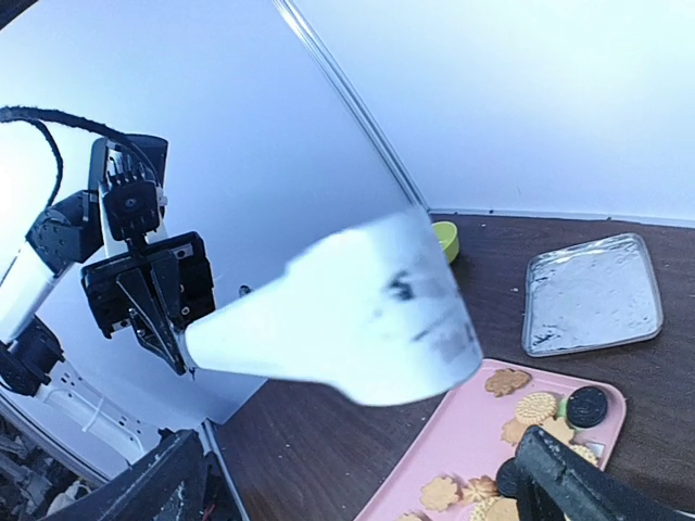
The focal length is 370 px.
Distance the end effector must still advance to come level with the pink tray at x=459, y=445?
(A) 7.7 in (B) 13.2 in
(A)
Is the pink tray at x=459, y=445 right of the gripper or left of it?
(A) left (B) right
(B)
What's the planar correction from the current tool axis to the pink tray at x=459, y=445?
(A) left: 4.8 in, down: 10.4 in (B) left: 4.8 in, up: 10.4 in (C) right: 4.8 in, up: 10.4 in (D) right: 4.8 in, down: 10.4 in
(D)
